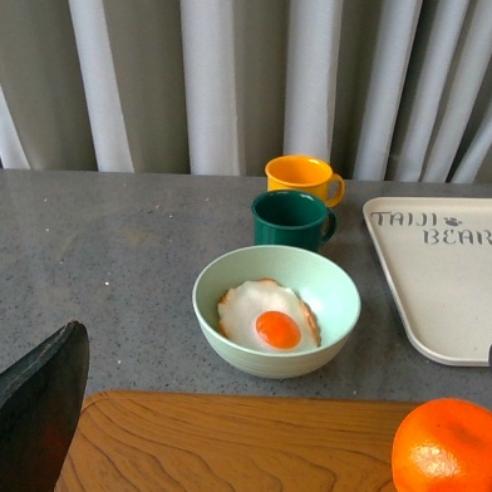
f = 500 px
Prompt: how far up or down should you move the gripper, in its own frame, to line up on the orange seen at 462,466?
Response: 165 mm down.

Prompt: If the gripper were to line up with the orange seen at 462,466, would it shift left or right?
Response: Right.

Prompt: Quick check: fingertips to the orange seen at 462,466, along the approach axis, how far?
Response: 86 mm.

